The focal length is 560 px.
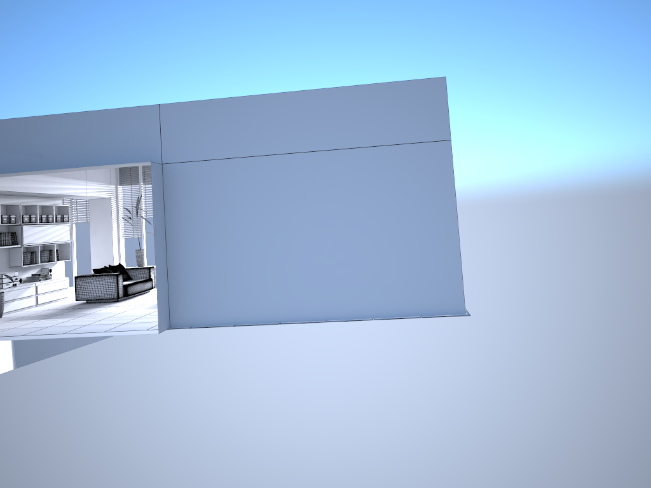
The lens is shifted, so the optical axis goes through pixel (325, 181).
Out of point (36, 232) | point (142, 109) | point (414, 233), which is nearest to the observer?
point (414, 233)

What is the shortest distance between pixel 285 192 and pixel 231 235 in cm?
93

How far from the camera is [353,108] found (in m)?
7.40

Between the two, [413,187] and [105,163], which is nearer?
[413,187]

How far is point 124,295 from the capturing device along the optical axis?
1088cm

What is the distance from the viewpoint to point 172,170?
767 centimetres

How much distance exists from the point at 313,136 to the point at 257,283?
209cm

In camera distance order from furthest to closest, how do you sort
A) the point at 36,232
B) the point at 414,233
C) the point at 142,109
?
the point at 36,232
the point at 142,109
the point at 414,233

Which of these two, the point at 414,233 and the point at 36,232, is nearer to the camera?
the point at 414,233

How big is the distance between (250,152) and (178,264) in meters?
1.81

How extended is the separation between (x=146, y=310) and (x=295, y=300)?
3.35 metres

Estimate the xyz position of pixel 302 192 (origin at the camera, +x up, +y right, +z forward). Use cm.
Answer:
(-14, -30, 742)

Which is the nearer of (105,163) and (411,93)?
(411,93)

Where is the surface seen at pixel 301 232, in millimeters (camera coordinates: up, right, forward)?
(-675, -315, 7393)

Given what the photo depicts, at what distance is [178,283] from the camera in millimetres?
7561

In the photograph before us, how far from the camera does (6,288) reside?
10324 millimetres

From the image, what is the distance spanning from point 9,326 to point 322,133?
5.74 meters

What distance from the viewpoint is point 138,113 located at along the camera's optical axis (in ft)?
25.5

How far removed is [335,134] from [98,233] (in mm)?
8993

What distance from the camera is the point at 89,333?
757 centimetres

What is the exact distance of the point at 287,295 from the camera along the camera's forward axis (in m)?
7.37

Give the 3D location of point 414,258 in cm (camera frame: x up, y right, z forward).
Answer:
(-98, 114, 719)

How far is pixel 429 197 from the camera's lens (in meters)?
7.21
